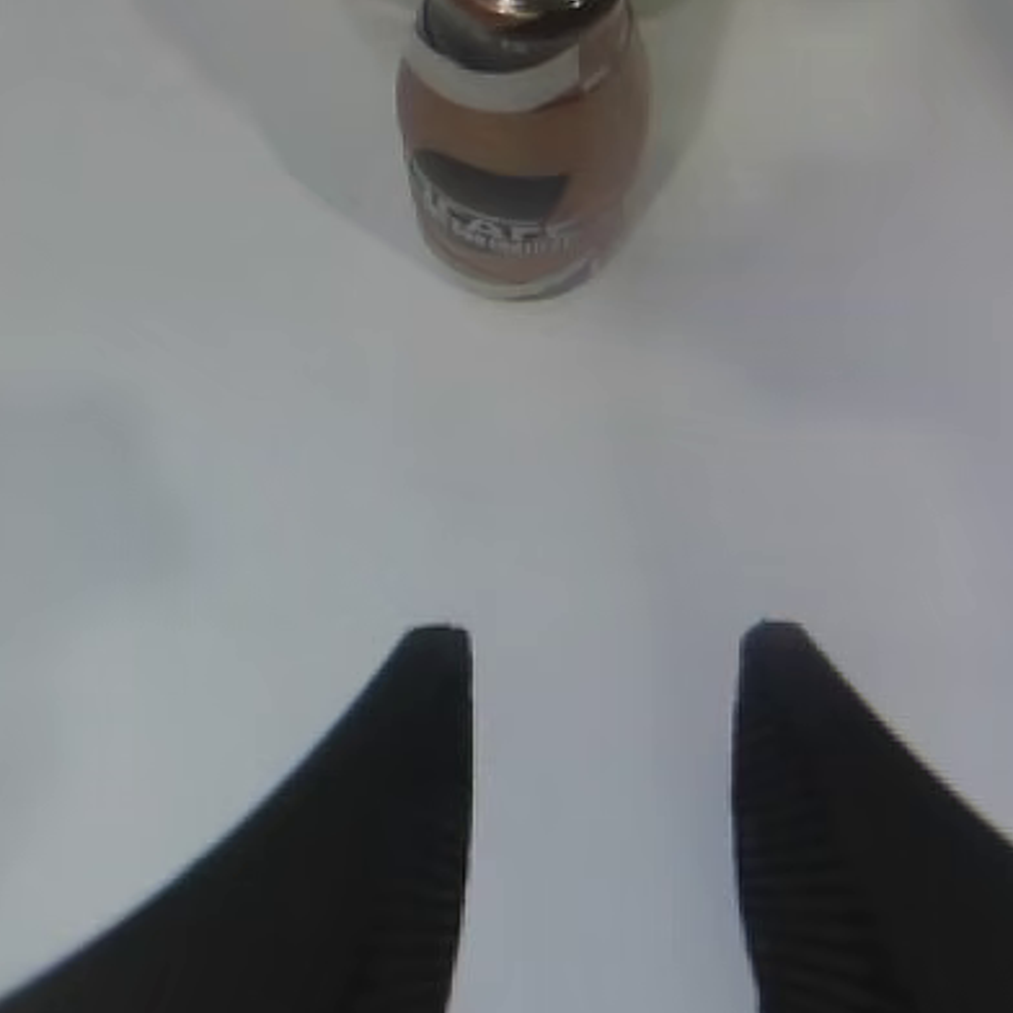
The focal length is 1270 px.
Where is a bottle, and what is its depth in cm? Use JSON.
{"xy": [523, 73], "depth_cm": 24.0}
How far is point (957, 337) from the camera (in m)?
0.358
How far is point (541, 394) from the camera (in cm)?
34.8
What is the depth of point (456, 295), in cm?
35.3
